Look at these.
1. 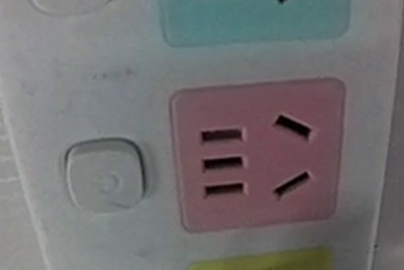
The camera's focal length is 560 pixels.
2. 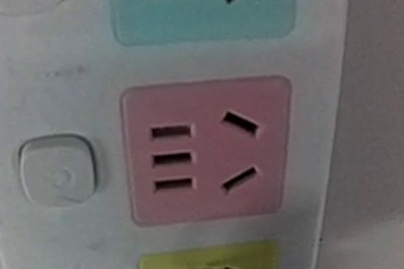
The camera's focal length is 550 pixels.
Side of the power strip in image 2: right.
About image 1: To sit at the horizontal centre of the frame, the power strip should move left.
